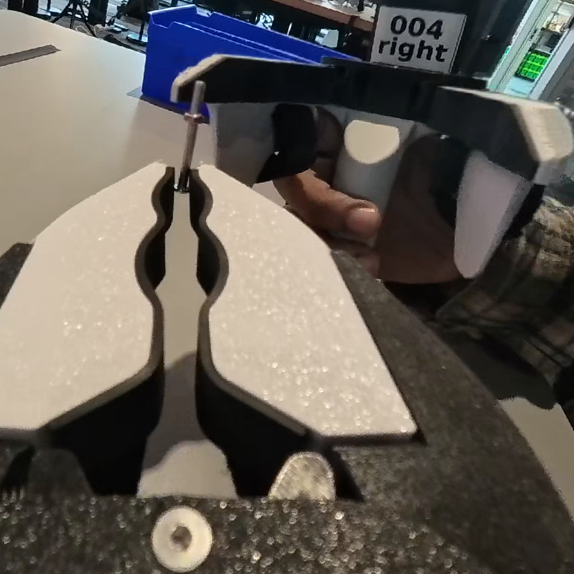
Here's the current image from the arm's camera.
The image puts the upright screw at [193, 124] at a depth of 0.15 meters.
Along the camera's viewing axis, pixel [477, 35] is 1.70 meters out.
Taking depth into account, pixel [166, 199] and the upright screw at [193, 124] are 0.05 meters apart.
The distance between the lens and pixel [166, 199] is 0.11 meters.
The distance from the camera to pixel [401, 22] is 0.23 meters.
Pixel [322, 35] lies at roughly 1.91 meters from the camera.
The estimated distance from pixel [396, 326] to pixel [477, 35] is 1.94 meters.
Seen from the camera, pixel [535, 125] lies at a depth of 0.13 meters.
